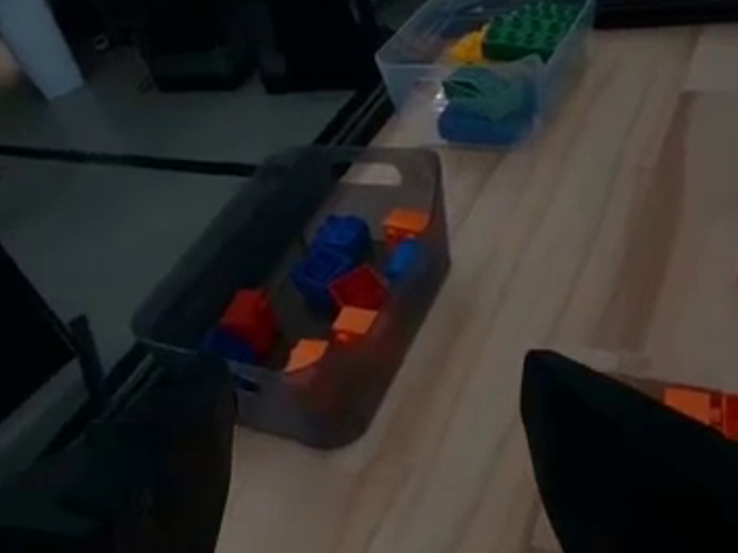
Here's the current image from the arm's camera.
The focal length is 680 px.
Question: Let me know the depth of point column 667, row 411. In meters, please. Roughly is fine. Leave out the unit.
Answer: 0.09

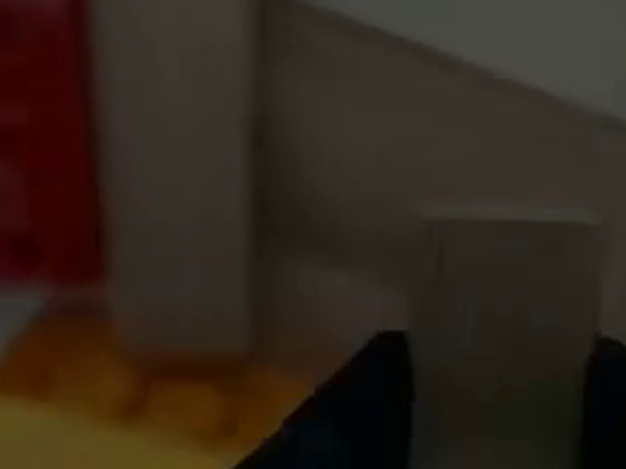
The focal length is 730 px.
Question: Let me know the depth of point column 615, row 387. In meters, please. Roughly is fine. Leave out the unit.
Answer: 0.08

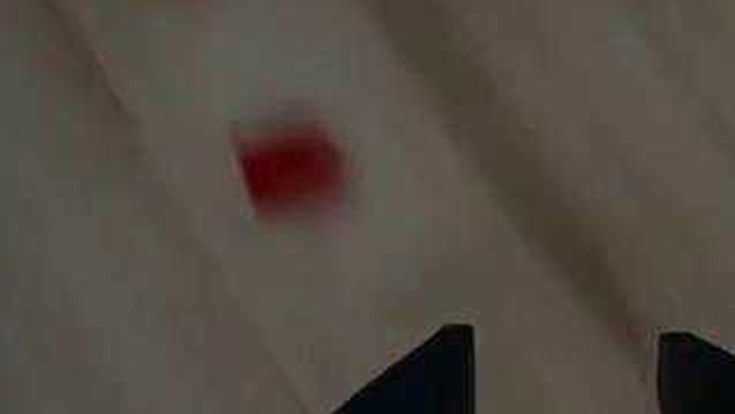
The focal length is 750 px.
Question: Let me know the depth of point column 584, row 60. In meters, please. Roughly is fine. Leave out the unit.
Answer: 0.29

